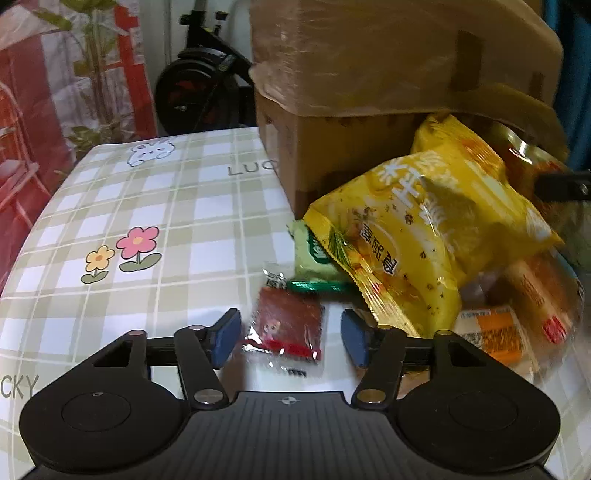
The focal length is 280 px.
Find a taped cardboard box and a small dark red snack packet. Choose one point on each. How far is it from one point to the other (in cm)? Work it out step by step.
Taped cardboard box: at (369, 74), depth ~ 13.7 cm
Small dark red snack packet: at (286, 325), depth ~ 15.9 cm
Gap in the image plane ~ 15.9 cm
Depth gap = 15.9 - 13.7 = 2.2 cm
Distance = sqrt(gap in the image plane**2 + depth gap**2) = sqrt(15.9**2 + 2.2**2) = 16.1 cm
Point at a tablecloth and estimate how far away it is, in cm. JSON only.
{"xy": [148, 207], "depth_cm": 25.6}
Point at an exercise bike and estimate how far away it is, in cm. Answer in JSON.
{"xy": [200, 85], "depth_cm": 99.4}
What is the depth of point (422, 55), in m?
0.128
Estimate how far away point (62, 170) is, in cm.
59.0
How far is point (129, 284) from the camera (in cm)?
19.4
